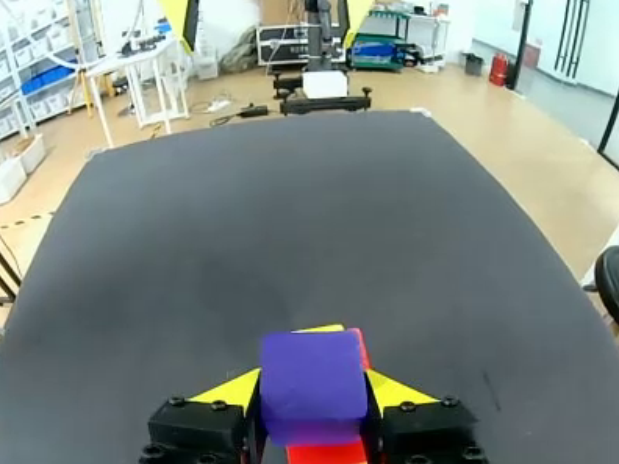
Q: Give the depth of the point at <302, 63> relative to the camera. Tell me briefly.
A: Measured from the camera, the point at <302, 63> is 3.278 metres away.
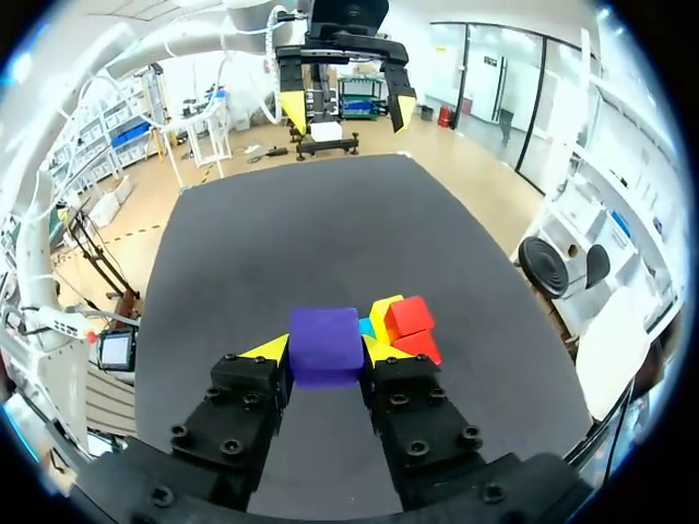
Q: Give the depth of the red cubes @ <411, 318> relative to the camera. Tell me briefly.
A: Measured from the camera, the red cubes @ <411, 318> is 0.169 metres away.
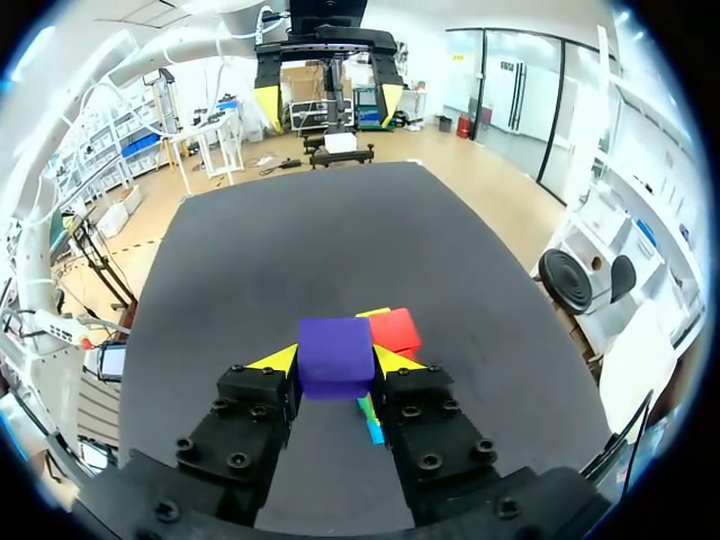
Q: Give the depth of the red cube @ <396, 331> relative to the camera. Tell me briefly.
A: Measured from the camera, the red cube @ <396, 331> is 0.149 metres away.
